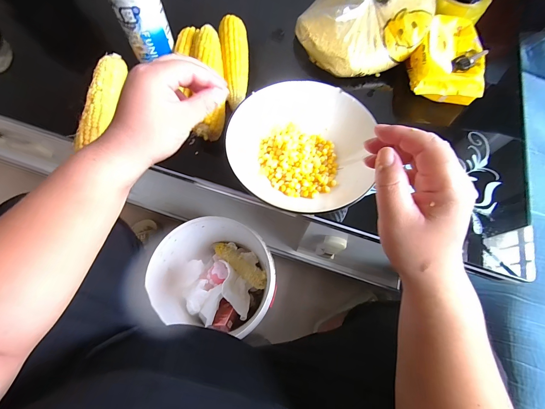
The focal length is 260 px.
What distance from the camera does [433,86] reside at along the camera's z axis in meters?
0.406

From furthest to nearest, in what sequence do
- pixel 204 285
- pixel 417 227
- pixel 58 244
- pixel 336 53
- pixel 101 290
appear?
pixel 204 285 > pixel 336 53 > pixel 101 290 > pixel 58 244 > pixel 417 227

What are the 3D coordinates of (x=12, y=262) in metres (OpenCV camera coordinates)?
(-0.204, 0.046, 0.203)

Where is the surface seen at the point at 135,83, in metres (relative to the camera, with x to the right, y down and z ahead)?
(-0.110, -0.097, 0.207)

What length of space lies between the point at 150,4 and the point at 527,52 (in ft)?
2.457

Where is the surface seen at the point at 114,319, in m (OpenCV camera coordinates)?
(-0.223, 0.163, 0.366)

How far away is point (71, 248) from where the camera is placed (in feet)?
0.726

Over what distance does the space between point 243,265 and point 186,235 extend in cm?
16.3

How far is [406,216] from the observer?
0.580ft

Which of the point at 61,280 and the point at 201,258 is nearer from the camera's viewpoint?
the point at 61,280

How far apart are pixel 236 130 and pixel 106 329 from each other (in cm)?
31.8

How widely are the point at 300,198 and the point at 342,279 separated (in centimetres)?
56.2

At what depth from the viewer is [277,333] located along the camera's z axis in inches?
30.72

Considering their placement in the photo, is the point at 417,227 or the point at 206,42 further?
the point at 206,42

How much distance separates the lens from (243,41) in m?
0.435

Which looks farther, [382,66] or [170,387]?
[382,66]

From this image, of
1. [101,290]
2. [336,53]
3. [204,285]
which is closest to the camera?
[101,290]

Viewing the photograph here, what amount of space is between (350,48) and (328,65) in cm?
4.2

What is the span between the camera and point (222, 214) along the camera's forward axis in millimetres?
891

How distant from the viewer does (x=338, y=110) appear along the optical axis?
0.361 meters

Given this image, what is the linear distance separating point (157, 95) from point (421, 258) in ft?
0.779

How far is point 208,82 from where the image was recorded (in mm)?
239

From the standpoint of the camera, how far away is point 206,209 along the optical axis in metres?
0.877
